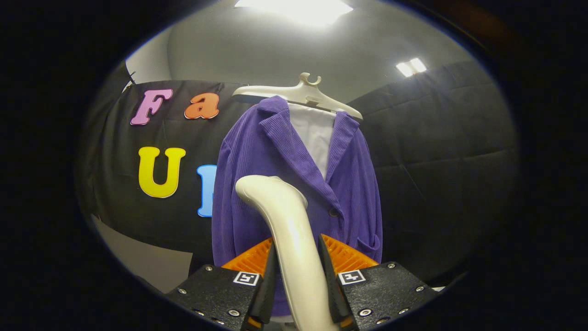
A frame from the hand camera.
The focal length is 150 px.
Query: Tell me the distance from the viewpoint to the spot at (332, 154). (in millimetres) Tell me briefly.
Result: The depth of the spot at (332, 154) is 292 millimeters.
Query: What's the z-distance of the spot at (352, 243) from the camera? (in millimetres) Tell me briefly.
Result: The camera sees the spot at (352, 243) at a depth of 251 millimeters.
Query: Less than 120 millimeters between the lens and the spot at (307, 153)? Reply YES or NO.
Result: NO.
